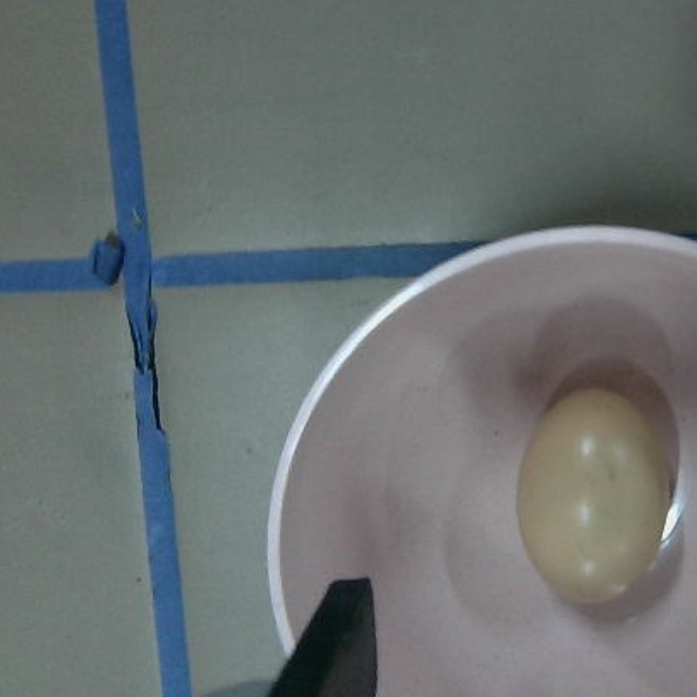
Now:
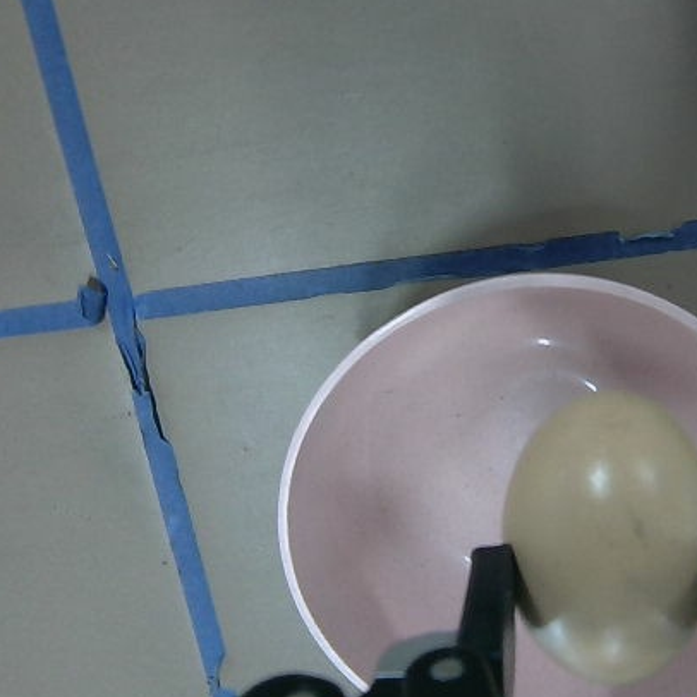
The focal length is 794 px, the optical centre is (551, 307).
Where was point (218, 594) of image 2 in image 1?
[193, 624]
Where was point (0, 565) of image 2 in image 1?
out of view
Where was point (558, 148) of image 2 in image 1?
[640, 133]
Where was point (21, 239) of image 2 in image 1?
[43, 184]
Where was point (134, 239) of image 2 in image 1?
[163, 195]
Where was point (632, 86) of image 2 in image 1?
out of view
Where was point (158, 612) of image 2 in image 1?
[121, 638]
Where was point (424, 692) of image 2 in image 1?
on the gripper
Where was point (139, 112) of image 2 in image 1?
[190, 57]
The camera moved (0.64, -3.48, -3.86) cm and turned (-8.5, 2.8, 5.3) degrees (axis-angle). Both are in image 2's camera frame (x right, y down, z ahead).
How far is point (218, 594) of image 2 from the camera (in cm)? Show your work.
Same point in image 1: (193, 624)
Lens distortion: small
Without the rotation = (193, 624) rotated by (8.5, -2.8, -5.3) degrees = (189, 532)
Shift in y = 532 - 594 = -62 px
Pixels from centre = 532 - 307 = 225 px
Depth = (focal length * move down - pixels from centre * move ahead) / shift = (794 * (-3.48) - 225 * (-3.86)) / (-62) = (-2763.12 - (-868.5)) / (-62) = -1894.62 / (-62) = 30.6 cm
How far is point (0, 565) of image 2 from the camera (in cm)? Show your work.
Same point in image 1: out of view, so can't triangulate
Estimated depth: about 29.9 cm
